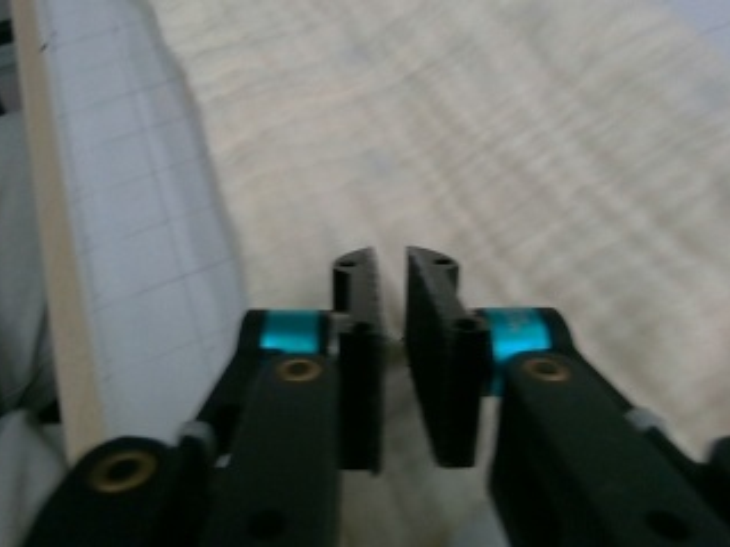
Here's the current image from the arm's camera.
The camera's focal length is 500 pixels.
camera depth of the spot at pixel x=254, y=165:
15 cm
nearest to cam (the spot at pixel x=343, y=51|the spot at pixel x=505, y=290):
the spot at pixel x=505, y=290
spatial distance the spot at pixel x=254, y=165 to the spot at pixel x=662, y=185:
12 cm
